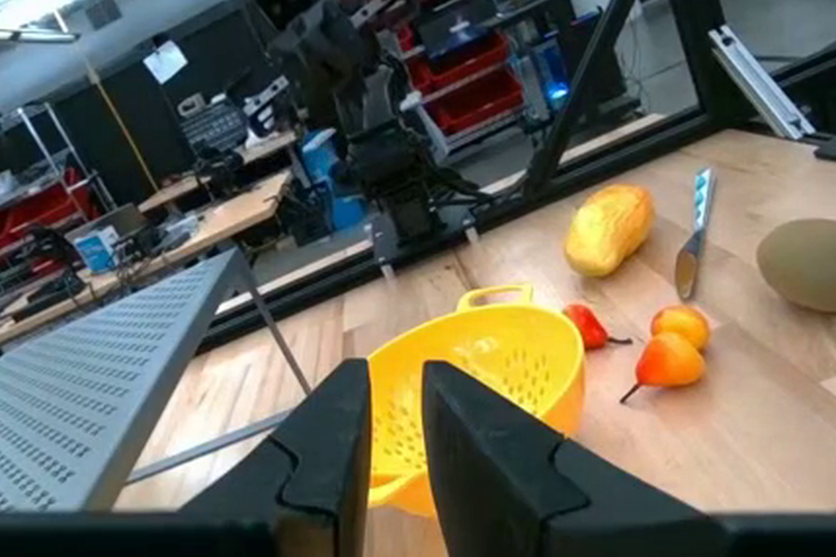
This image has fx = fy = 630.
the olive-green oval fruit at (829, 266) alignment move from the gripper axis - right by 259 mm and down by 54 mm
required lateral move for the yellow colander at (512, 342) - right
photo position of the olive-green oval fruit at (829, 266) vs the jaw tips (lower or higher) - higher
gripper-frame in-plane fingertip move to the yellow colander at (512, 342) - right by 94 mm and down by 111 mm
